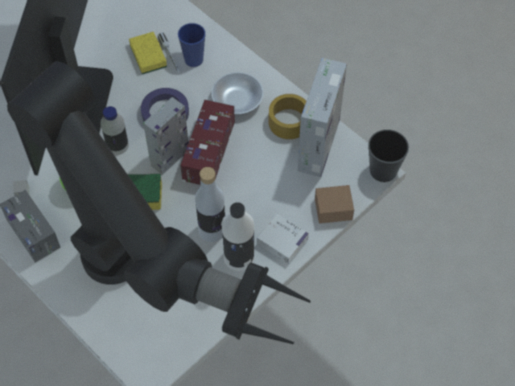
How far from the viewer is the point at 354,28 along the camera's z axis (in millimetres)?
3385

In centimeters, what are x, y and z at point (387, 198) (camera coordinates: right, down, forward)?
(41.1, 1.7, 302.6)

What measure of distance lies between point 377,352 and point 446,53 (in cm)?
114.5

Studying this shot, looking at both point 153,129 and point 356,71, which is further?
point 356,71

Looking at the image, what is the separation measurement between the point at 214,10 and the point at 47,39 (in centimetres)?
148.4

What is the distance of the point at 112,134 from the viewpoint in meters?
2.118

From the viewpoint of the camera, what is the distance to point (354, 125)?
3.169 meters

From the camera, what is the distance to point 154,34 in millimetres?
2337

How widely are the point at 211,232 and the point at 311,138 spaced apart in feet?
0.958

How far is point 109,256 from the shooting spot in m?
1.917

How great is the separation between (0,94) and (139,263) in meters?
0.841

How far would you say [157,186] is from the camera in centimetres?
210.0

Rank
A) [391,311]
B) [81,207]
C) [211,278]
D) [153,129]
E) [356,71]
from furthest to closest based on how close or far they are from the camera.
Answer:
1. [356,71]
2. [391,311]
3. [153,129]
4. [81,207]
5. [211,278]

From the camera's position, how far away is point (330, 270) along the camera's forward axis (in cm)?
289.5

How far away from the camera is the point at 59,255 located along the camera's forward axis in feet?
6.745

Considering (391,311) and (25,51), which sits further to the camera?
(391,311)

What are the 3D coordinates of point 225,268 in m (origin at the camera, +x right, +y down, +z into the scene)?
(-0.068, 0.160, 2.040)
